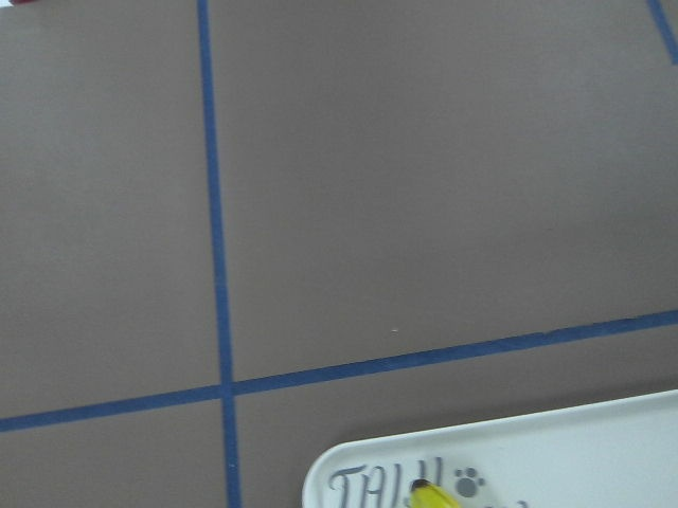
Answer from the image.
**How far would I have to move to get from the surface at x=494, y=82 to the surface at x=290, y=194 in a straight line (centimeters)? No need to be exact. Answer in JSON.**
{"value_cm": 20}

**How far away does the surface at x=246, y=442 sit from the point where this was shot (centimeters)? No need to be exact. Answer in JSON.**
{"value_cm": 35}

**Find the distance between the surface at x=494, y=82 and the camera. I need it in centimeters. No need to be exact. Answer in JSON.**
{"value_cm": 42}

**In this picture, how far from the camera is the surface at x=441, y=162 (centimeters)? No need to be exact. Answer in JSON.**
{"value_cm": 40}

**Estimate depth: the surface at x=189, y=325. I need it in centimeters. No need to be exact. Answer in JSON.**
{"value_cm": 38}

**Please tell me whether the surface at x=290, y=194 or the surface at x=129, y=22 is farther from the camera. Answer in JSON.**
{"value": "surface at x=129, y=22"}

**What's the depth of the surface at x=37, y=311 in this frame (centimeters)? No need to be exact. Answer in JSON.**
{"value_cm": 39}

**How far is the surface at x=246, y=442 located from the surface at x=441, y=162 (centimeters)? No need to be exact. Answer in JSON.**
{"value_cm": 26}

